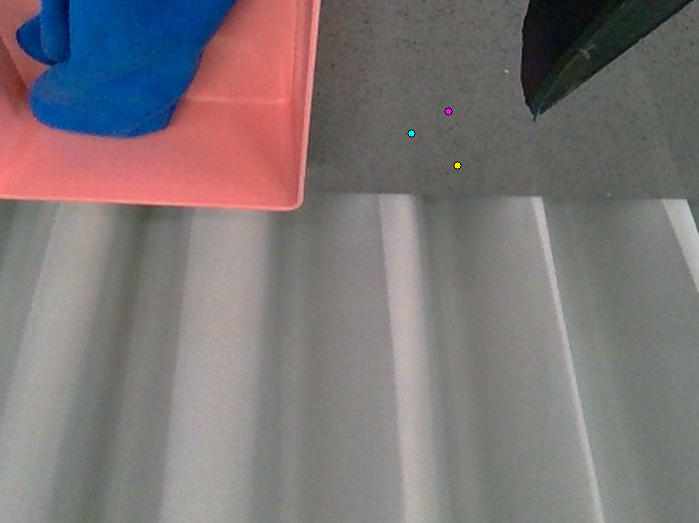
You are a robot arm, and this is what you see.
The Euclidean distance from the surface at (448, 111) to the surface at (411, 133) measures 0.044 metres.
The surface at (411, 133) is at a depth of 0.593 metres.
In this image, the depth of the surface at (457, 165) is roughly 0.642 metres.
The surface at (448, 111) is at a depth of 0.563 metres.
